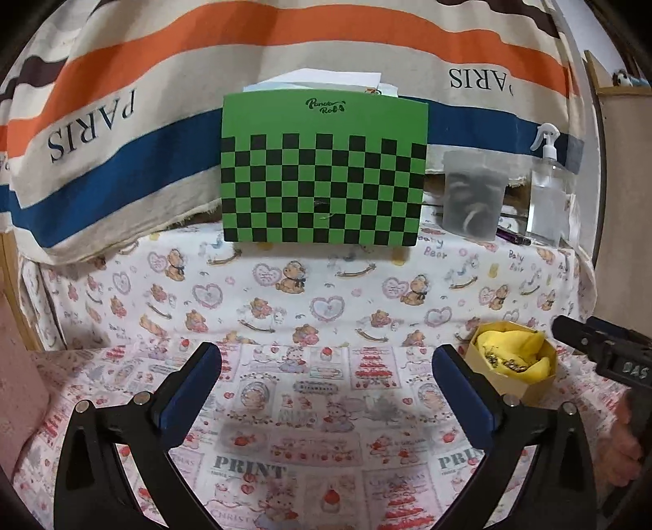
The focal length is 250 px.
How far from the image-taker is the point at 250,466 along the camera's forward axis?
0.459 ft

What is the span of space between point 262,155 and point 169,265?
16.3 centimetres

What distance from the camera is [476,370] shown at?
223mm

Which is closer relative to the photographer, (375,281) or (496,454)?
(496,454)

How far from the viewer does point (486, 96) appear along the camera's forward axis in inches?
9.55

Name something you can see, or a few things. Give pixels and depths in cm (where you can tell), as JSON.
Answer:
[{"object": "green checkered tissue box", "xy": [324, 167], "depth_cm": 19.0}, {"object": "frosted plastic container", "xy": [475, 194], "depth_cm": 25.1}, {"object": "clear spray bottle", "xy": [548, 192]}]

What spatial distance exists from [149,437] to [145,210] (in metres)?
0.253

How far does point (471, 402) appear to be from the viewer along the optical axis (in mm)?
67

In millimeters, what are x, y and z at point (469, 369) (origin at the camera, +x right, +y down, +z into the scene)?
(57, 38, 81)

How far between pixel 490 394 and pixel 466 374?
15 mm

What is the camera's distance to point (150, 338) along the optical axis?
10.88 inches

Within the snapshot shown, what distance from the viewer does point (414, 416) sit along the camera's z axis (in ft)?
0.651

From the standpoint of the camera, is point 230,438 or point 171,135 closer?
point 230,438

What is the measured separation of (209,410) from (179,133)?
0.900 feet

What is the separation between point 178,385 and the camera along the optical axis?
0.234 ft

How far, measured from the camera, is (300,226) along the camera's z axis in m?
0.210

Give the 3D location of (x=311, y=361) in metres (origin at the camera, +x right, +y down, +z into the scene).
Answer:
(-0.014, 0.098, 0.264)

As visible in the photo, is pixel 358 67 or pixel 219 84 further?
pixel 358 67
